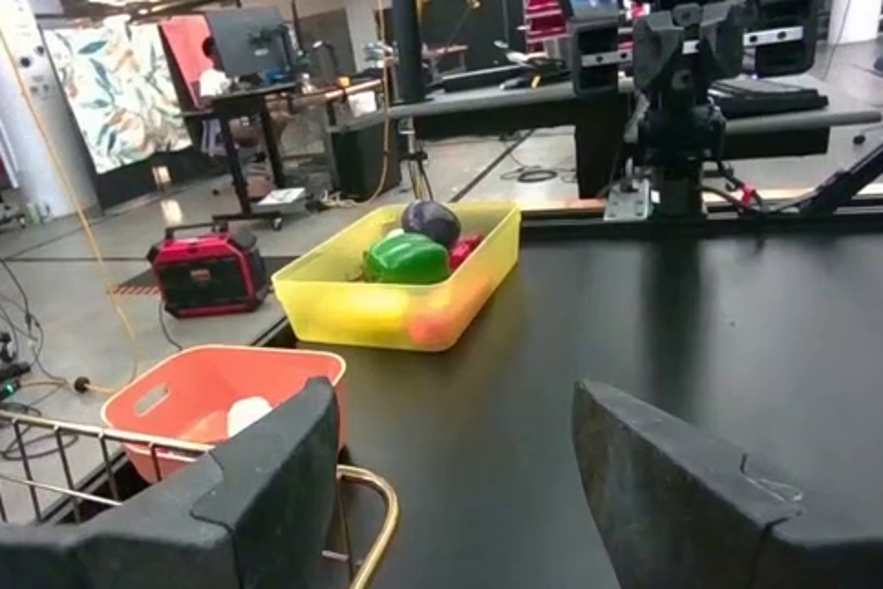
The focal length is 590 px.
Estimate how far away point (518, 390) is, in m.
0.45
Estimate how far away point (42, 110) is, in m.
5.36
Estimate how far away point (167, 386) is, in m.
0.44
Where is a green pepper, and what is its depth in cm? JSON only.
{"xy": [404, 257], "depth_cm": 57.2}
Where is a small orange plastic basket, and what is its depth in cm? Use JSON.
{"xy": [172, 405], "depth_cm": 44.2}
